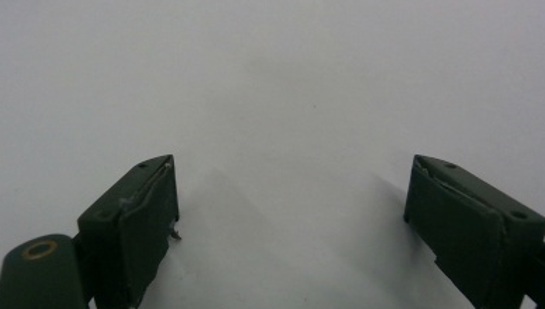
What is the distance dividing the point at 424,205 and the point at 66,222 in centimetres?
11.2

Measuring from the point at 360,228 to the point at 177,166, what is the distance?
68 millimetres

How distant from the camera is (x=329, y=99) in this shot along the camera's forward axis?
0.13 m

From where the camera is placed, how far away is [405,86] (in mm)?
135

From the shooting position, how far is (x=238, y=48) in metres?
0.14

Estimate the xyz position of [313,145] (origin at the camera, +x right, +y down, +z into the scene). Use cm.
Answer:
(1.6, -0.4, 11.8)

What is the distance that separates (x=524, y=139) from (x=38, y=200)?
0.18m

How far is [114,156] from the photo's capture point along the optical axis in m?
0.11

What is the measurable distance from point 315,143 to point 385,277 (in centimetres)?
5.2

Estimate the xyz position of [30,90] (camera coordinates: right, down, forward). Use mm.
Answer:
(-104, -27, 128)

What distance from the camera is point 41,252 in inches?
2.13

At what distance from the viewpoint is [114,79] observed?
0.433 feet

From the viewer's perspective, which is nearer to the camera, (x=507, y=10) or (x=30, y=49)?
(x=30, y=49)

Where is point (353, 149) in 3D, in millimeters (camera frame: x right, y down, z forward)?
(31, -2, 118)

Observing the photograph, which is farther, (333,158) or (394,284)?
(333,158)

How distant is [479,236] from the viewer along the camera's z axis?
6.3cm

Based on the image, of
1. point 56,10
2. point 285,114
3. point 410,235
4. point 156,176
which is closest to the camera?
point 156,176

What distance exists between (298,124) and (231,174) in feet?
0.11

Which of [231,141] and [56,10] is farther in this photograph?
[56,10]

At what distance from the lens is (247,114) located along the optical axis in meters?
0.12

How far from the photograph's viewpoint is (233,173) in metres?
0.11

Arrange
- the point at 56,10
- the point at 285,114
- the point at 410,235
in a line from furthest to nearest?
the point at 56,10 > the point at 285,114 > the point at 410,235

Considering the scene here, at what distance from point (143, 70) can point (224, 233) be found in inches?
3.28
